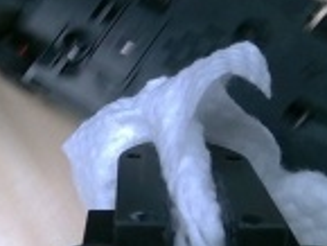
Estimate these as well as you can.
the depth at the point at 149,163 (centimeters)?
8.6 centimeters
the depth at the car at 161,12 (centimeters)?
15.3 centimeters
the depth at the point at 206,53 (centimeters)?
14.4 centimeters
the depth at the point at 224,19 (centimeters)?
14.8 centimeters
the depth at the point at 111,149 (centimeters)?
9.2 centimeters
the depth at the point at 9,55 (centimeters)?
15.7 centimeters
